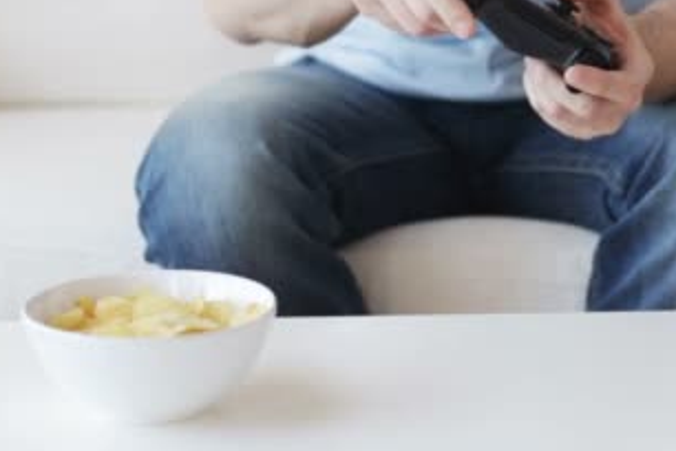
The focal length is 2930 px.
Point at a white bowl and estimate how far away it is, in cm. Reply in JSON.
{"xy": [149, 359], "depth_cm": 198.5}
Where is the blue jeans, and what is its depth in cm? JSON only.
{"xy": [449, 162], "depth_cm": 267.2}
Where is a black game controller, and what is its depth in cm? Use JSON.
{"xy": [524, 14], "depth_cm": 214.2}
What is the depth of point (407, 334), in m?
2.168
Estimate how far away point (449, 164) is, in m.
2.671
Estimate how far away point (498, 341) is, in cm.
215.7
